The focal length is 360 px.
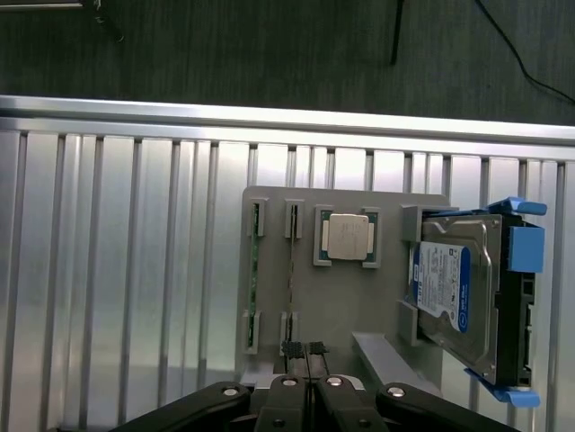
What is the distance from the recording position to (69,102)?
357 millimetres

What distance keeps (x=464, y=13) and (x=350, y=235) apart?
1.302 m

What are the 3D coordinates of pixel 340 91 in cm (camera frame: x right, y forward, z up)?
(18.3, 121.4, 44.3)

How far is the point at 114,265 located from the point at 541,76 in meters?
1.501

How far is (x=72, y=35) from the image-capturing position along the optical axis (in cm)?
119.6

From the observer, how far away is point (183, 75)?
1.196 m

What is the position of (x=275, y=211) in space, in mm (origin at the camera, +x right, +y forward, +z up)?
(-11, 353, 9)

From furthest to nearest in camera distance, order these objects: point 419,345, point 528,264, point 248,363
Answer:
point 248,363
point 419,345
point 528,264

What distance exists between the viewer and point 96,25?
119.9 centimetres

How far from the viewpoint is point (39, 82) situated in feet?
3.879

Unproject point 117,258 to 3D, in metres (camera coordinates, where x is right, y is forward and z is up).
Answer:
(-0.172, 0.357, -0.039)

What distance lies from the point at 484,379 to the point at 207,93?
1180 millimetres

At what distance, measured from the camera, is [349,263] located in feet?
1.154

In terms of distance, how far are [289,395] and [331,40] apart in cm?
131.7

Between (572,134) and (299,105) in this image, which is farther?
(299,105)

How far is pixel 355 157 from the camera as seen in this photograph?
36.2 cm

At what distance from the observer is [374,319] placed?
35.2 centimetres

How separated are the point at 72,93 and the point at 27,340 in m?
1.095

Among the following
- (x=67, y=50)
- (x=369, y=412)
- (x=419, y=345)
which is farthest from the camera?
(x=67, y=50)

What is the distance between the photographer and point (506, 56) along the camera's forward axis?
1241mm

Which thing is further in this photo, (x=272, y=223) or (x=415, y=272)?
(x=272, y=223)

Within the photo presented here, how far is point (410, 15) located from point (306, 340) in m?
1.288

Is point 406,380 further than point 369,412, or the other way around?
point 406,380
